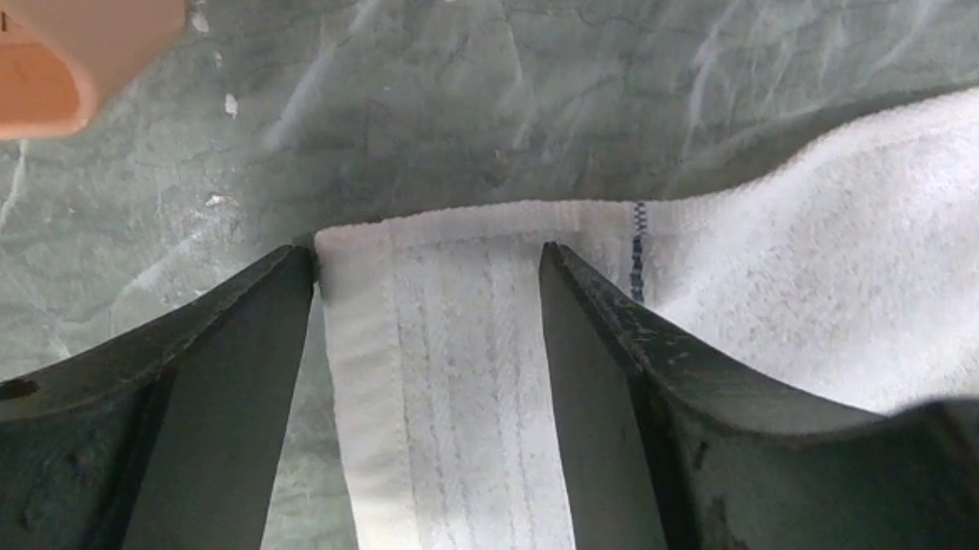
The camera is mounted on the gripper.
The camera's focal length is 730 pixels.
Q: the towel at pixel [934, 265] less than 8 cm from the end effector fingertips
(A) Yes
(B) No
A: B
